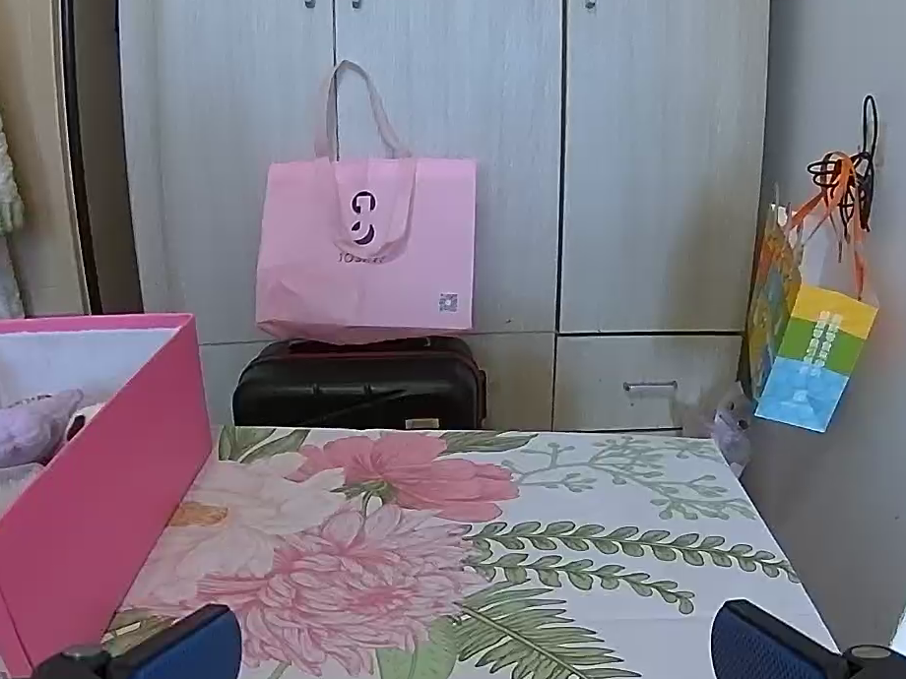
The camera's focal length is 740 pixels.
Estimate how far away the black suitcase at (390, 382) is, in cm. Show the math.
Real span: about 35.8 cm
Endpoints: (238, 382), (485, 382)
Apparent span = 485 - 238 = 247 px
Depth = focal length * real span / apparent span = 740 * 35.8 / 247 = 107.3 cm
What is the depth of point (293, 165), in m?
1.010
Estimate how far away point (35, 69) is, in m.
1.011
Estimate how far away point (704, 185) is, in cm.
111.8
